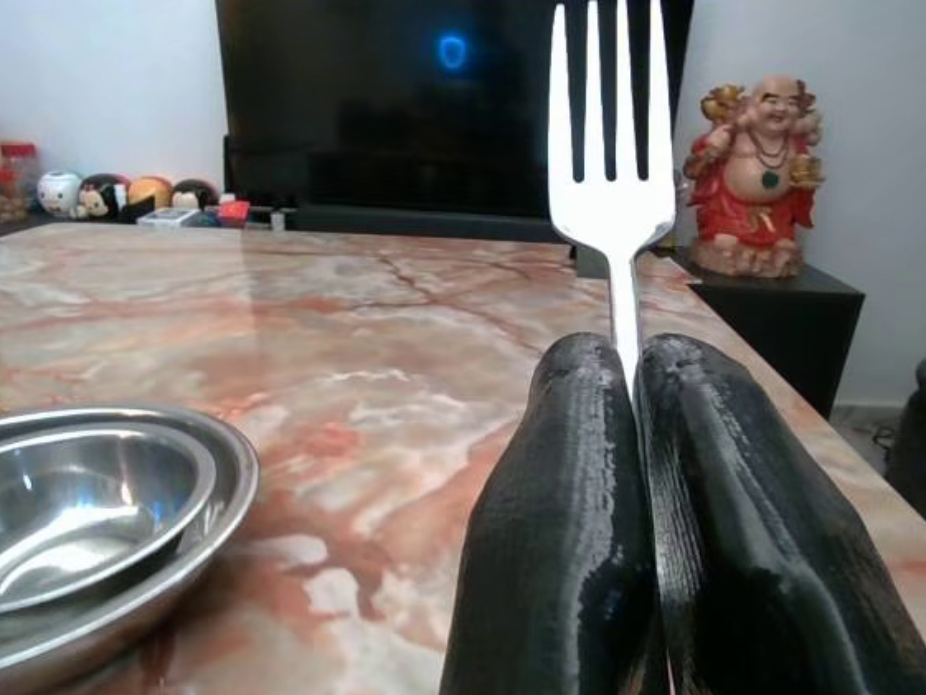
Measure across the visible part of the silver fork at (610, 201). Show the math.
Real size: about 2.2 cm
Edges: (550, 201), (674, 201)
Size in pixels = 674 - 550 = 124 px
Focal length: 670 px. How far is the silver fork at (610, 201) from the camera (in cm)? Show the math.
Depth = focal length * real size / size in pixels = 670 * 2.2 / 124 = 11.9 cm
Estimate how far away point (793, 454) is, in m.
0.068
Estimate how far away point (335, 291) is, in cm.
70.9
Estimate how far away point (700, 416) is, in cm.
7.2
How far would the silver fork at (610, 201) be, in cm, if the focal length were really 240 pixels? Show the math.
Depth = focal length * real size / size in pixels = 240 * 2.2 / 124 = 4.3 cm
